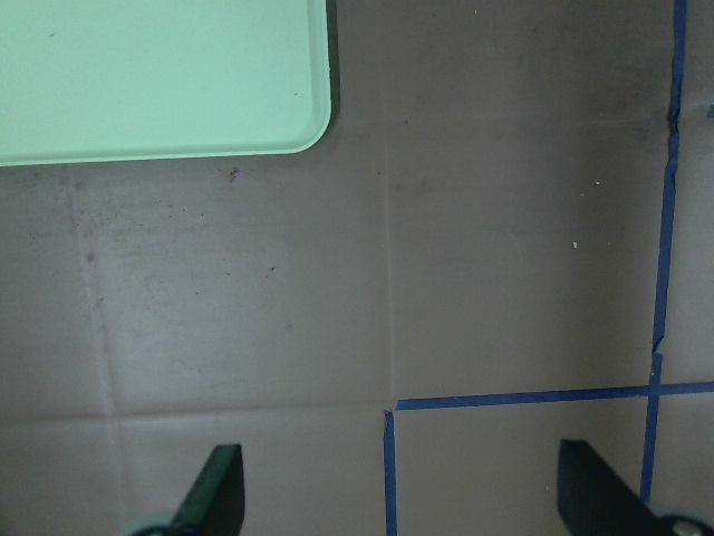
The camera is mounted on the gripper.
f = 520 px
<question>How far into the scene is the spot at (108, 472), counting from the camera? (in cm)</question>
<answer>Its depth is about 46 cm.</answer>
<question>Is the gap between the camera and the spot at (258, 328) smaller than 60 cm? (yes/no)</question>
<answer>yes</answer>
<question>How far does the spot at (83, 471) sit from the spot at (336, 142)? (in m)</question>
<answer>0.37 m</answer>
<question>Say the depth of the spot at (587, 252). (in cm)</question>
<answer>43 cm, roughly.</answer>
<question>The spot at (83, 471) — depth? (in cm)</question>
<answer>Around 46 cm.</answer>
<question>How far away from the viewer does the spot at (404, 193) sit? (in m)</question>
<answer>0.42 m, roughly.</answer>
